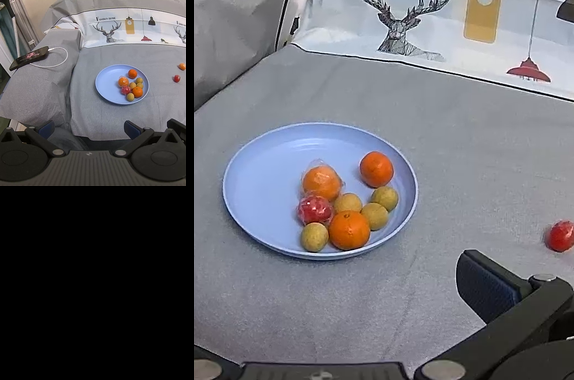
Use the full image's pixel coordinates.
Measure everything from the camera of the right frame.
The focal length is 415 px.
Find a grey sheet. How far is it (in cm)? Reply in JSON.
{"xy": [466, 171], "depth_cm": 46.7}
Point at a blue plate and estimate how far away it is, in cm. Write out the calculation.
Position in the image: (261, 171)
Endpoints: (222, 191), (419, 191)
Span in pixels = 419 - 222 = 197 px
Actual span ≈ 19.8 cm
Distance = focal length × actual span / span in pixels = 415 × 19.8 / 197 = 41.7 cm
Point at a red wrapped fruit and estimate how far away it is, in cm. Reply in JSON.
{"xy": [561, 235], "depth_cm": 35.9}
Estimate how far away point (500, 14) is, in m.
0.671
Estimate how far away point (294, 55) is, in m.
0.696
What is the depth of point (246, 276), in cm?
35.4
